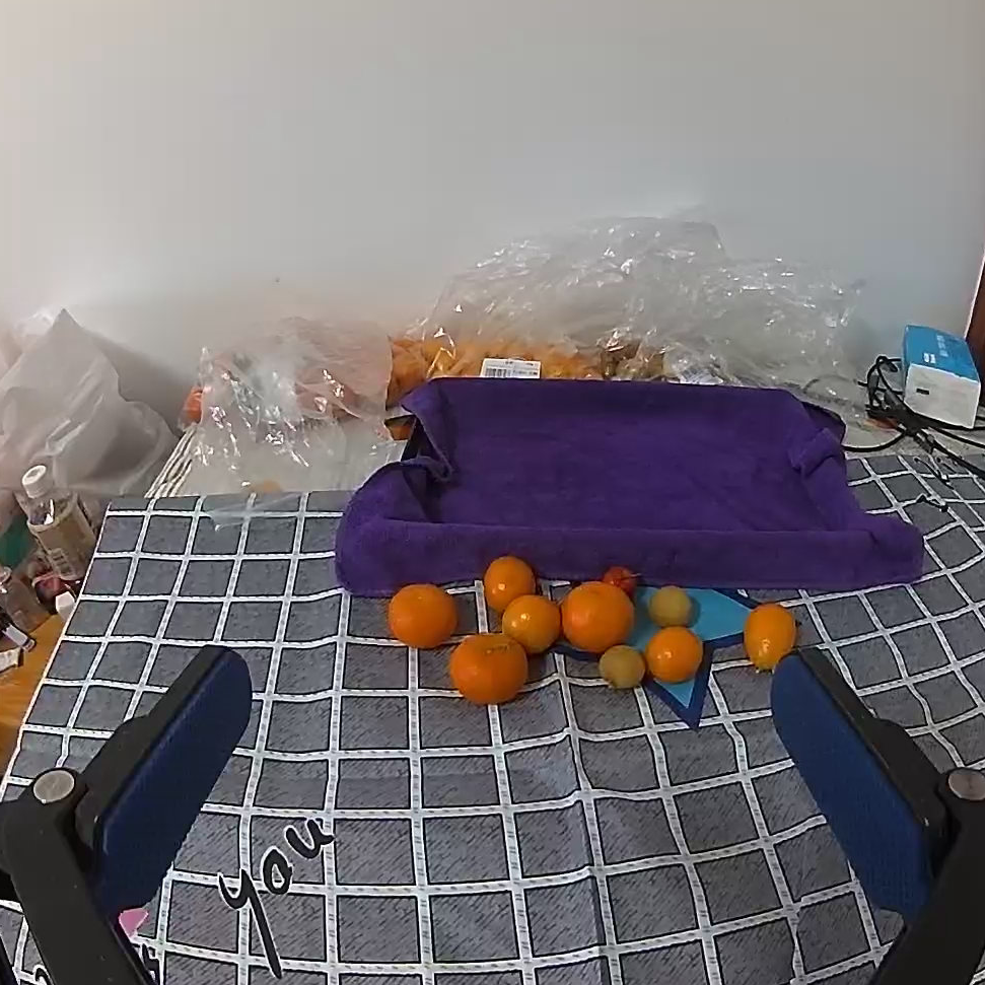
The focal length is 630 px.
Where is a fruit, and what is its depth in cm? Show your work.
Pixel: (583, 627)
Opposite edges: (561, 617), (634, 617)
Span in the image = 634 - 561 = 73 px
Actual span: about 4.1 cm
Distance from the camera = focal length * actual span / span in the image = 630 * 4.1 / 73 = 35.4 cm
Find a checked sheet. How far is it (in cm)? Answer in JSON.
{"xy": [523, 833], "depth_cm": 25.2}
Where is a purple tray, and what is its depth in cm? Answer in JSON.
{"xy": [625, 479], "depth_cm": 48.0}
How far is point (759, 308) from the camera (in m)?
0.583
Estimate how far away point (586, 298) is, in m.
0.604
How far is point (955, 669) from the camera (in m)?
0.312
